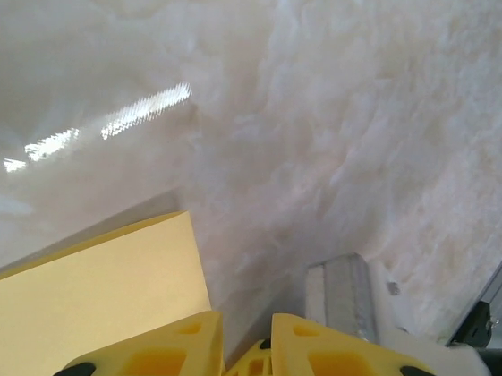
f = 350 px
fingertips → the paper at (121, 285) (centimetres): 9.1
